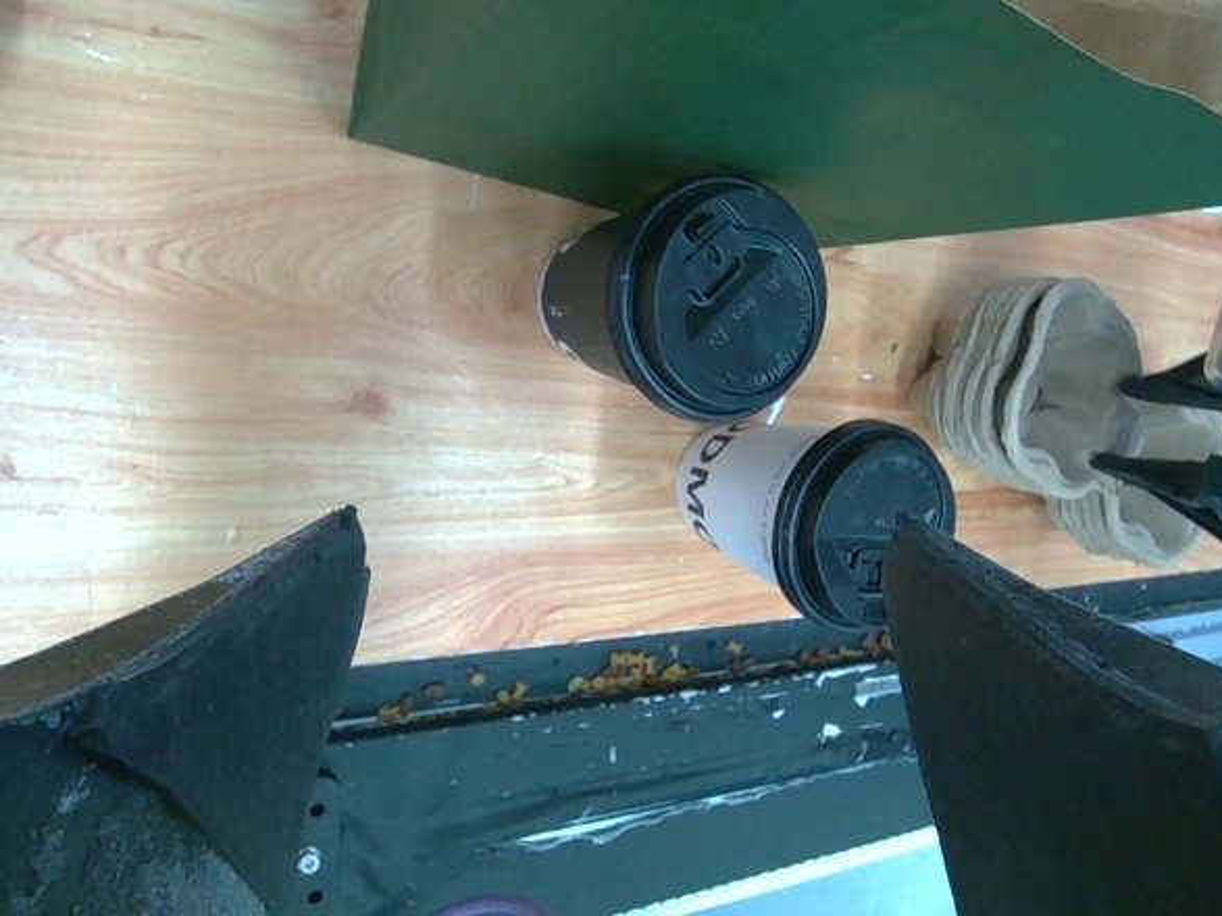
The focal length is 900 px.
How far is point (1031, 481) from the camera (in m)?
0.463
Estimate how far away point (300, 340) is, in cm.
36.5
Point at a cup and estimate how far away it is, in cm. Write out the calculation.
Pixel: (679, 296)
Opposite edges: (639, 208), (748, 414)
Span in pixels = √((748 - 639)² + (414 - 208)²) = 233 px
Real span ≈ 8.4 cm
Distance from the camera = focal length × real span / span in pixels = 900 × 8.4 / 233 = 32.4 cm
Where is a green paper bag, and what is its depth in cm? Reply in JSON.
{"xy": [606, 57], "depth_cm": 22.9}
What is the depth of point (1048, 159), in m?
0.245
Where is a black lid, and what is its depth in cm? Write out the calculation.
Pixel: (871, 484)
Opposite edges: (796, 606), (918, 437)
Span in pixels = √((918 - 796)² + (606 - 437)²) = 208 px
Real span ≈ 8.6 cm
Distance from the camera = focal length × real span / span in pixels = 900 × 8.6 / 208 = 37.2 cm
